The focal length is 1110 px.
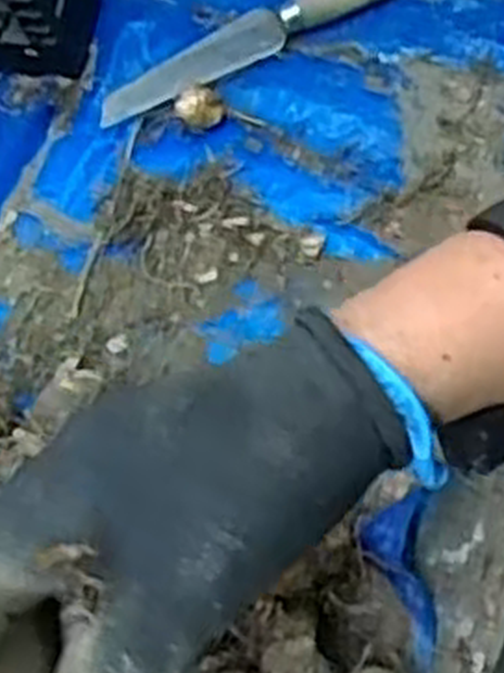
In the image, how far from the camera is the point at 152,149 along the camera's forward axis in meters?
0.605

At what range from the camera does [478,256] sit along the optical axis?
0.310 meters

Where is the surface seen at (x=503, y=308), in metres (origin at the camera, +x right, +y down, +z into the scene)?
(0.069, -0.008, 0.301)

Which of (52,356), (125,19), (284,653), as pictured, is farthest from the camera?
(125,19)

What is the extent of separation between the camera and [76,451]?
0.291 meters

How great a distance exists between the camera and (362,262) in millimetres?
560

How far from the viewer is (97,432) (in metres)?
0.292

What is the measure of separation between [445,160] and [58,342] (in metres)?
0.220

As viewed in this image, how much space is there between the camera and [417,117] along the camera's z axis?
592mm

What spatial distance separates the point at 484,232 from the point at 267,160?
0.288 meters

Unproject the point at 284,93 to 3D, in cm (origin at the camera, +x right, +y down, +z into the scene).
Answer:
(1.8, -13.4, 61.0)

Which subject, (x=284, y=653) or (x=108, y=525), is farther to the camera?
(x=284, y=653)

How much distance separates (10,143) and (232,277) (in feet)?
0.486

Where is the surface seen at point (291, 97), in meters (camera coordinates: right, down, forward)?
(0.022, -0.132, 0.609)

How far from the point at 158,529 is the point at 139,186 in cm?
33.5

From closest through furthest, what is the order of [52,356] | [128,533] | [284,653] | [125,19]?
[128,533] → [284,653] → [52,356] → [125,19]

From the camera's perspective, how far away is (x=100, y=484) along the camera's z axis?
28.8 cm

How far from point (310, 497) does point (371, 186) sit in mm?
321

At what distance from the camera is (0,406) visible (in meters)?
0.510

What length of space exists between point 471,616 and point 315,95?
0.291 meters

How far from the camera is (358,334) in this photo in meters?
0.304

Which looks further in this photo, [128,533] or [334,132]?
[334,132]
